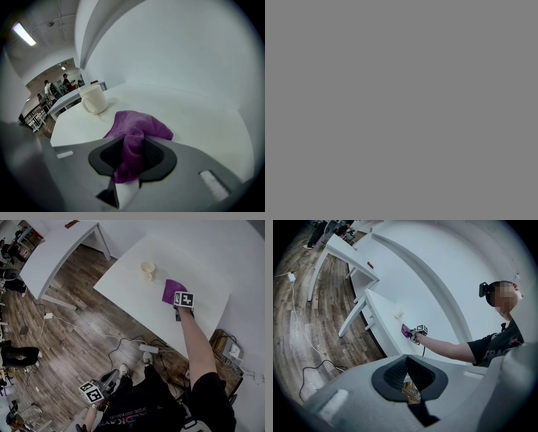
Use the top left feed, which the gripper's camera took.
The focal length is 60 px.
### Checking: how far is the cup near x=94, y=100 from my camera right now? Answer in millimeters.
183 mm

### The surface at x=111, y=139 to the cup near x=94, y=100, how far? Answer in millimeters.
154 mm

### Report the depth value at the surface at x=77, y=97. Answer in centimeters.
71.1 cm

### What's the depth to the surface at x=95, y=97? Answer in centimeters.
18.2 cm

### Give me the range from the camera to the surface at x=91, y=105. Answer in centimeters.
18.6 cm

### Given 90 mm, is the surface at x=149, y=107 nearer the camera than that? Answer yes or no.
No

